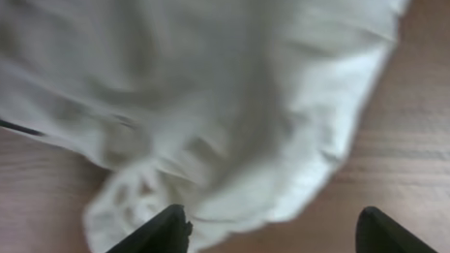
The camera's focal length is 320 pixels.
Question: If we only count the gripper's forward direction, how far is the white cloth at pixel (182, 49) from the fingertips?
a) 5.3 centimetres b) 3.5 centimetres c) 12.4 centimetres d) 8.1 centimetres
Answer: d

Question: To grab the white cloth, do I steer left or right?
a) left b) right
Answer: a

